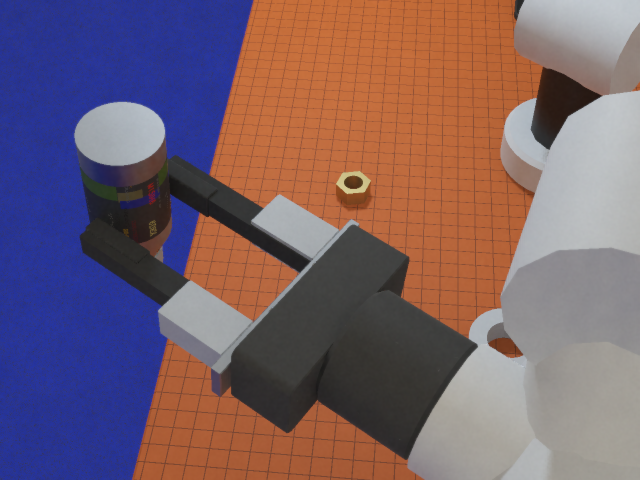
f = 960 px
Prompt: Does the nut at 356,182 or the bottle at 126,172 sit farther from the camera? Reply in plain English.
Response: The nut is farther.

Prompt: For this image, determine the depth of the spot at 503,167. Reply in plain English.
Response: 0.839 m from the camera.

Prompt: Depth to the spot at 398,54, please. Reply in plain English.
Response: It's about 0.951 m away.

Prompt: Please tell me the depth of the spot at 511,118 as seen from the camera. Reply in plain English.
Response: Roughly 0.830 m.

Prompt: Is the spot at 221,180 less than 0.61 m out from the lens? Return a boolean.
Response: false

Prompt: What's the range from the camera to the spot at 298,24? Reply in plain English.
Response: Depth: 0.987 m.

